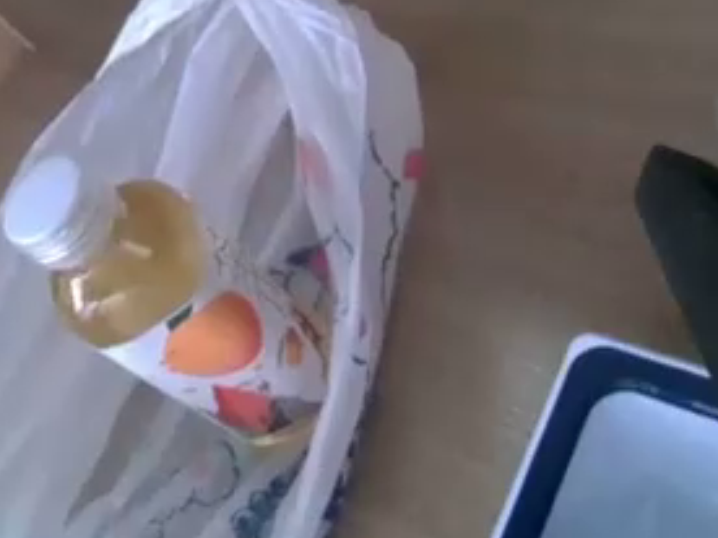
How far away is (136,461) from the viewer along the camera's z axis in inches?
16.39

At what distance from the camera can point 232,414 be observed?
37.5 centimetres

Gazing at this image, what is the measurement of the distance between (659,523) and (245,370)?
0.163 m

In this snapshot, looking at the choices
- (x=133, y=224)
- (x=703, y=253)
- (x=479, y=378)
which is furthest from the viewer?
(x=479, y=378)

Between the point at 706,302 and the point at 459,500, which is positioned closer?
the point at 706,302

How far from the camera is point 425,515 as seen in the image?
1.164 feet

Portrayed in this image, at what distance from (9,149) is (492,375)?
0.437 meters

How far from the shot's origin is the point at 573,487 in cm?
27.5

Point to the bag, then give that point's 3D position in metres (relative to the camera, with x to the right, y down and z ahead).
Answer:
(297, 71), at (-0.028, -0.088, 0.376)

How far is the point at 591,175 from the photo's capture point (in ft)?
1.337

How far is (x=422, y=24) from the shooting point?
0.502 meters

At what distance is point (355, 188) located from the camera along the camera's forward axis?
0.365m

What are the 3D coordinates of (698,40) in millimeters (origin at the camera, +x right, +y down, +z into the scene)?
(155, -107, 416)

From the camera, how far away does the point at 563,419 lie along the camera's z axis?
28.9 cm

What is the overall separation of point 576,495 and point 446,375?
11.8cm

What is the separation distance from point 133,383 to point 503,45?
268mm

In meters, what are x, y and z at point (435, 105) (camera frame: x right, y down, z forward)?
(0.040, -0.090, 0.470)

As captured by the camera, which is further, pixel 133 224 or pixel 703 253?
pixel 133 224

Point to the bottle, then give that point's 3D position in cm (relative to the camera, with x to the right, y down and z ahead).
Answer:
(144, 269), at (-7.7, 0.0, 29.9)
